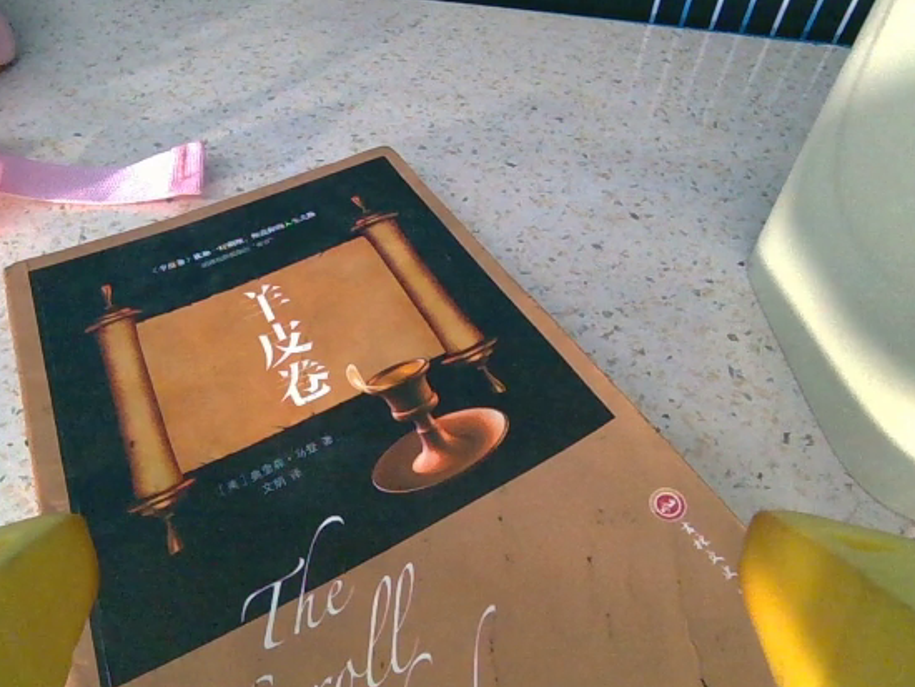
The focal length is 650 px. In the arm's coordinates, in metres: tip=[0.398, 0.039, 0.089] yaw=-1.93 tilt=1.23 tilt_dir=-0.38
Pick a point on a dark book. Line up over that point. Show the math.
Dark book: at (323, 451)
Spot straight below the gripper: (405, 670)
Offset right in the image ≈ -0.021 m
Offset up in the image ≈ 0.053 m
Image right, in the arm's axes = (cos(yaw), sin(yaw)) = (cos(-1.93), sin(-1.93)) = (-0.352, -0.936)
Image up, in the arm's axes = (-sin(yaw), cos(yaw)) = (0.936, -0.352)
Move = offset right · image right + offset up · image up = -0.021 · (-0.352, -0.936) + 0.053 · (0.936, -0.352) = (0.057, 0.001) m
New position = tip + move = (0.398, 0.039) + (0.057, 0.001) = (0.455, 0.040) m
Distance to move = √(0.057² + 0.001²) = 0.057 m
Lined up before the move (within 0.02 m)? 0.057 ≥ 0.02, so no
